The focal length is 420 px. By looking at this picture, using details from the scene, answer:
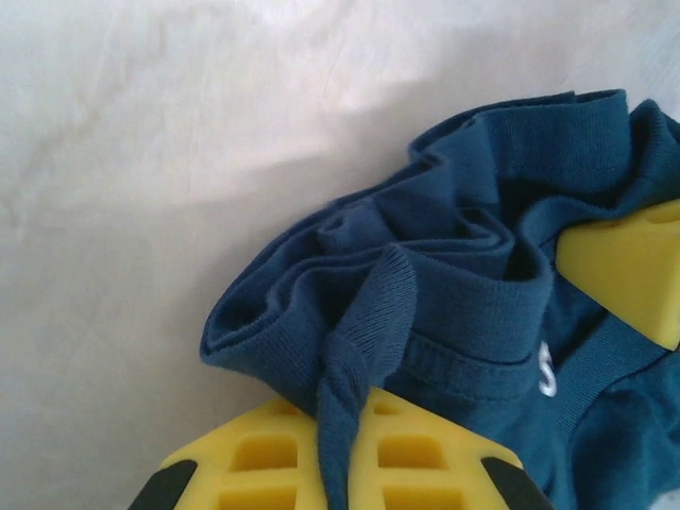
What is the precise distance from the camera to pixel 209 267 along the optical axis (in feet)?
0.325

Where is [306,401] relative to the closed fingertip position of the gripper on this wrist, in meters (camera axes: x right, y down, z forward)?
(-0.006, -0.010, -0.020)

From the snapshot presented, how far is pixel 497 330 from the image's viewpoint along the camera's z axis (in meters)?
0.090

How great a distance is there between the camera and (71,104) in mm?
86

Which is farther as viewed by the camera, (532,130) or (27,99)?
(532,130)

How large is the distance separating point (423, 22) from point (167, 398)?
136 millimetres

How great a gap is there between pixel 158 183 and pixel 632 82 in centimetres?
23.9

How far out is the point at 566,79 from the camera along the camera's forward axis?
181 mm

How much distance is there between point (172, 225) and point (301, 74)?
5.4cm

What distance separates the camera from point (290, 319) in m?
0.074

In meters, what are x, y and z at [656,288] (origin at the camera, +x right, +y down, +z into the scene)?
(0.085, 0.008, 0.108)

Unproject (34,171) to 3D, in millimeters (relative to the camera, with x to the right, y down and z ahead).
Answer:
(-59, -17, 82)

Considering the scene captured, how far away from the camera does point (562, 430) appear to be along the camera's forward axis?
149 mm

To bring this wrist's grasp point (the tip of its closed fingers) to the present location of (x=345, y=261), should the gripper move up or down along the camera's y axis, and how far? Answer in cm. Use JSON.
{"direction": "up", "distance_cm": 3.4}

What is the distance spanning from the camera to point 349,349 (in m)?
0.074

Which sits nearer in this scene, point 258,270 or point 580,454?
point 258,270

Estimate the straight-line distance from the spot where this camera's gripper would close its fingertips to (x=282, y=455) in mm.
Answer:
23

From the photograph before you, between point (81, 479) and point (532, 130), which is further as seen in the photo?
point (532, 130)

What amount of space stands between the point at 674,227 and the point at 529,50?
0.099m

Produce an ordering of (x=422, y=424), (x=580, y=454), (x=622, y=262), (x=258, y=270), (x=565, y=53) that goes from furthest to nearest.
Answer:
(x=565, y=53) → (x=580, y=454) → (x=622, y=262) → (x=258, y=270) → (x=422, y=424)

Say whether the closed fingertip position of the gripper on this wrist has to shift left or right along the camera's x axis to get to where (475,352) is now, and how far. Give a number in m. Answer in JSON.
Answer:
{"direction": "right", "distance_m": 0.030}

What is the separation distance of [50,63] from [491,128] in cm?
10.8

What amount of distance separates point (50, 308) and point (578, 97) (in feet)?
0.460

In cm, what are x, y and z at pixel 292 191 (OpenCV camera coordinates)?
(-1.1, -1.7, 11.1)

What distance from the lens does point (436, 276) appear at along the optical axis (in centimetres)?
9.0

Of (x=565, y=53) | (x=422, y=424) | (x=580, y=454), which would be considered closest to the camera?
(x=422, y=424)

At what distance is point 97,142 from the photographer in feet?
0.288
